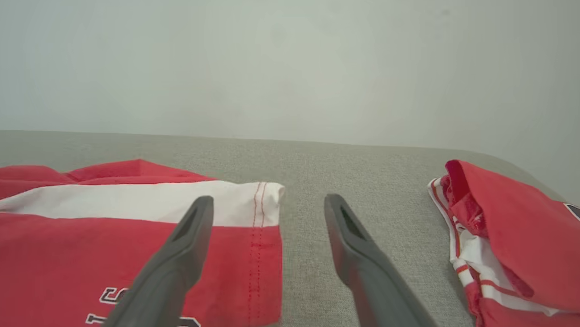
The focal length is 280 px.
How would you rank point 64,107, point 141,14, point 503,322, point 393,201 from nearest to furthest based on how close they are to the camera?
point 503,322 → point 393,201 → point 141,14 → point 64,107

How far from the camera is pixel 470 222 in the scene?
22.9cm

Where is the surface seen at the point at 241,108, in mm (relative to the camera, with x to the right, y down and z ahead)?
(-107, -119, 622)

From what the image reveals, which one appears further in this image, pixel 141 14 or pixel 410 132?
pixel 410 132

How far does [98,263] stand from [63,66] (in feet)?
2.074

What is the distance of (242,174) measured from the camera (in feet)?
1.103

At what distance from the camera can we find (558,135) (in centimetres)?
61.5

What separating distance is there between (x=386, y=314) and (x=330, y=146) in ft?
1.297

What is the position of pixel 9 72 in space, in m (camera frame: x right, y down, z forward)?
(-0.622, -0.204, 0.595)

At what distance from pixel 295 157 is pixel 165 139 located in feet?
0.698

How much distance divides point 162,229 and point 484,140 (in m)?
0.693

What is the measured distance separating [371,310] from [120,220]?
16.0 cm

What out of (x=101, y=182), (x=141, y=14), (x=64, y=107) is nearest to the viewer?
(x=101, y=182)

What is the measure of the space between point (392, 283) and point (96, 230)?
0.173 m

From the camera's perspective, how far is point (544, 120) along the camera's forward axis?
60.4cm

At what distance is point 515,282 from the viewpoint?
0.182m

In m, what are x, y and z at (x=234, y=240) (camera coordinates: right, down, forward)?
(-0.032, 0.044, 0.157)

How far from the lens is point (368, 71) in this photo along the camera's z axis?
58.3cm

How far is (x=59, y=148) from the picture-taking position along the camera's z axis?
1.251 ft

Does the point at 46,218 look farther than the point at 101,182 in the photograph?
No

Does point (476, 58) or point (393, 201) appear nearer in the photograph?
point (393, 201)

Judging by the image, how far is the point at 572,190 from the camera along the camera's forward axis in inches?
26.36

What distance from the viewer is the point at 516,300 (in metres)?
0.179
